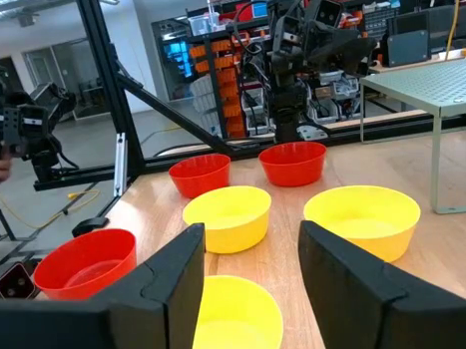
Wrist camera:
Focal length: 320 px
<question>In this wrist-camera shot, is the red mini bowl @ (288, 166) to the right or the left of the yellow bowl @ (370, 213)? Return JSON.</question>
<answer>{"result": "left"}</answer>
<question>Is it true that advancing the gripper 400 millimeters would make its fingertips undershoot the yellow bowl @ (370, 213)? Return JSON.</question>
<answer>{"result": false}</answer>
